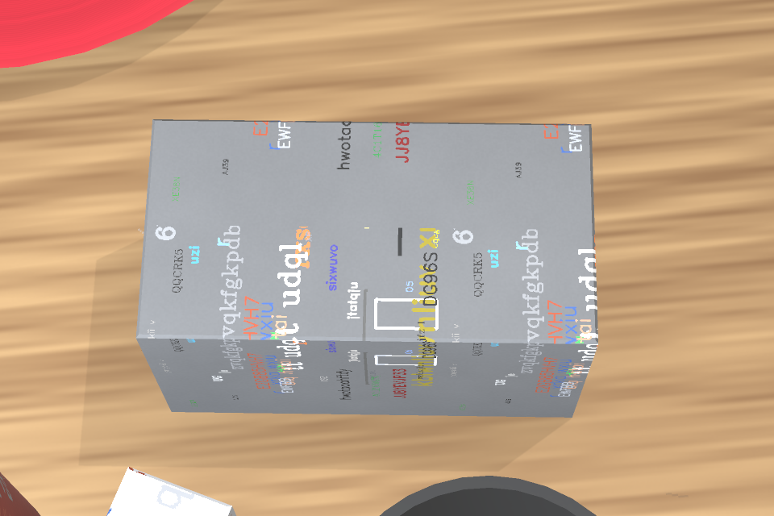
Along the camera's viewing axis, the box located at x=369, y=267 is 17.2 inches out.
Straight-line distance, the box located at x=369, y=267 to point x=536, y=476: 3.8 inches.
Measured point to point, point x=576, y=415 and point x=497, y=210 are 3.4 inches apart.
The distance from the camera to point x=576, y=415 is 19.6 inches.
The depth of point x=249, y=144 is 17.7 inches.
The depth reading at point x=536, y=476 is 19.3 inches.
